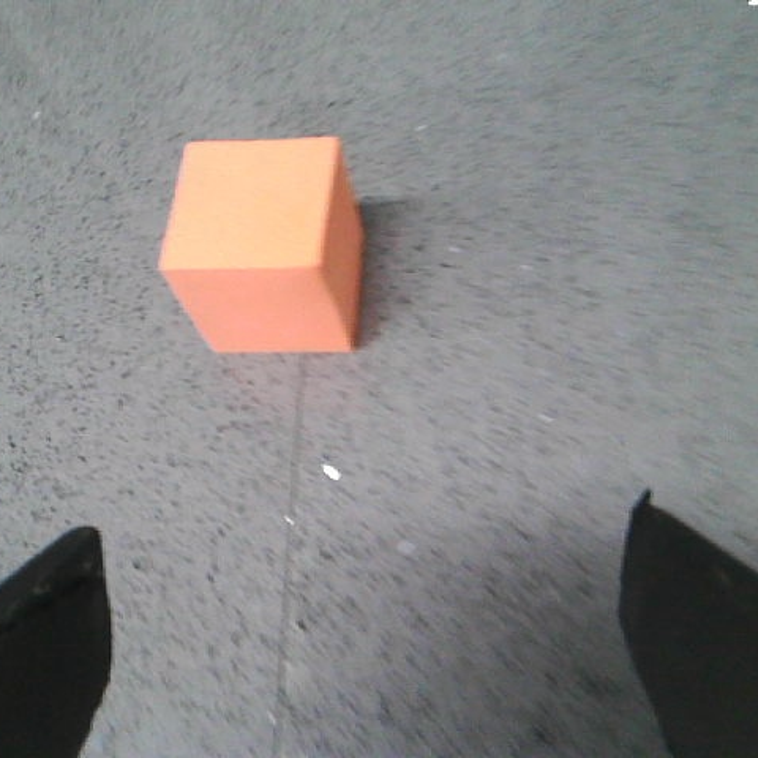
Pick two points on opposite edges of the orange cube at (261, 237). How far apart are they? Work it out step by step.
Real span ≈ 8.4 cm
Opposite edges: (261, 139), (261, 351)
Apparent span = 351 − 139 = 212 px
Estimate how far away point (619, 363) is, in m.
0.302
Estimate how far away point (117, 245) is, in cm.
36.8
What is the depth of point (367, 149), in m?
0.374
